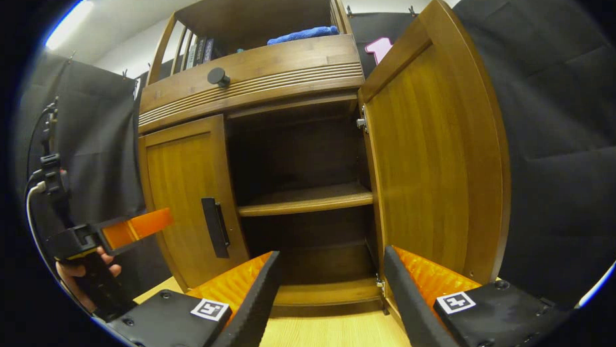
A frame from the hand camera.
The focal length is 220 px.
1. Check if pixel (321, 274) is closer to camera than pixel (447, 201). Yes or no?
no
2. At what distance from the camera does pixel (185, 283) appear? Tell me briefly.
Looks like 461 millimeters.
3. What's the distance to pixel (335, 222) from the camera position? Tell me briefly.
Its depth is about 792 millimeters.
